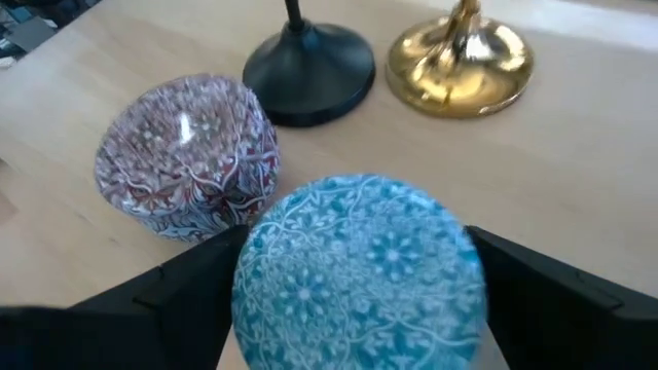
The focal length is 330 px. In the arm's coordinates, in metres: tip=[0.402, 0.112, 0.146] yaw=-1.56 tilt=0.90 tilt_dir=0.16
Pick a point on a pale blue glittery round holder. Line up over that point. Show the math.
Pale blue glittery round holder: pixel (360, 271)
Spot straight below the gripper: (359, 239)
Error right in the image ≈ 0.002 m
Error up in the image ≈ -0.018 m
Image right, in the arm's axes = (cos(yaw), sin(yaw)) = (cos(-1.56), sin(-1.56)) = (0.011, -1.000)
Image up, in the arm's axes = (-sin(yaw), cos(yaw)) = (1.000, 0.011)
Move = error right * image right + error up * image up = 0.002 * (0.011, -1.000) + (-0.018) * (1.000, 0.011) = (-0.018, -0.002) m
Target = tip + move = (0.402, 0.112) + (-0.018, -0.002) = (0.384, 0.110) m
Length of the move = sqrt((-0.018)^2 + (-0.002)^2) = 0.018 m
Lined up to begin with (within 0.02 m)? 0.018 < 0.02, so yes
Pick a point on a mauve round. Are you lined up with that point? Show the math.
Mauve round: pixel (190, 154)
Spot straight below the gripper: (359, 239)
Error right in the image ≈ -0.052 m
Error up in the image ≈ 0.024 m
Image right, in the arm's axes = (cos(yaw), sin(yaw)) = (cos(-1.56), sin(-1.56)) = (0.011, -1.000)
Image up, in the arm's axes = (-sin(yaw), cos(yaw)) = (1.000, 0.011)
Move = error right * image right + error up * image up = -0.052 * (0.011, -1.000) + 0.024 * (1.000, 0.011) = (0.023, 0.052) m
Target = tip + move = (0.402, 0.112) + (0.023, 0.052) = (0.425, 0.164) m
Length of the move = sqrt(0.023^2 + 0.052^2) = 0.057 m
Lined up (within 0.02 m)? 0.057 >= 0.02, so no
